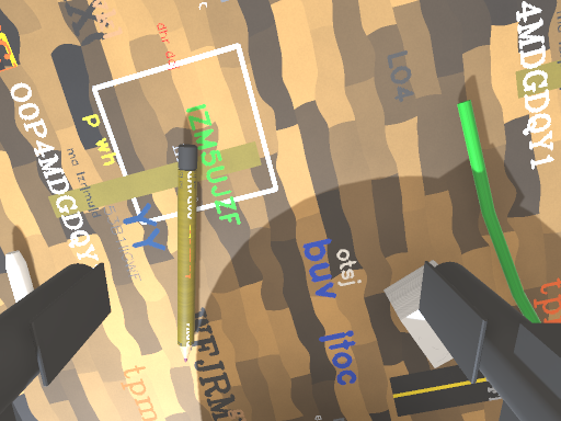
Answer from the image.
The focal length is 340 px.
**How far does the camera sit from the plug at <18, 274> (m)?**
0.180

**What's nearer the camera in this picture, the surface at <222, 315> or the surface at <494, 24>?**
surface at <494, 24>

**Compute the norm of the vector from the pen at <186, 246> to the plug at <18, 274>. (in m)**
0.095

**Work out how far the pen at <186, 246> is from the camera's viewpoint. (in m)**
0.171

**So how far away from us is the surface at <531, 310> in this picture (m)?**
0.174

**How far away does the surface at <536, 227> sit from the point where this was shot (m)?**
0.170

